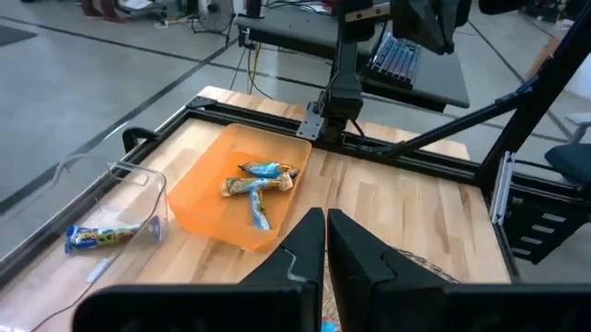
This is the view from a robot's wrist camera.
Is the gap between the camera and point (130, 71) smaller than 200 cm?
no
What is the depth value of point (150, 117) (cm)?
225 cm
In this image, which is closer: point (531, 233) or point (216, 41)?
point (531, 233)
